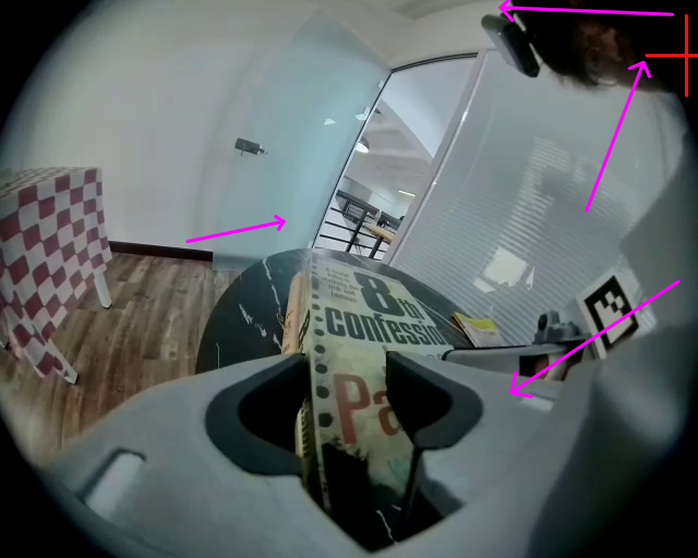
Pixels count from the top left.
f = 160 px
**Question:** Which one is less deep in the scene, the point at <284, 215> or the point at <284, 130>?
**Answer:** the point at <284, 130>

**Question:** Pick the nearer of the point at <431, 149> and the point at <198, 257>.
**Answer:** the point at <198, 257>

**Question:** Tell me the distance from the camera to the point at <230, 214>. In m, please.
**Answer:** 1.046 meters

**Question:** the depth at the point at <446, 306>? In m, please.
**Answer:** 0.520 meters

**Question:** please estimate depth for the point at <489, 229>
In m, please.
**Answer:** 0.557 meters

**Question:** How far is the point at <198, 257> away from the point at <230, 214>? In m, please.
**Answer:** 0.463 meters

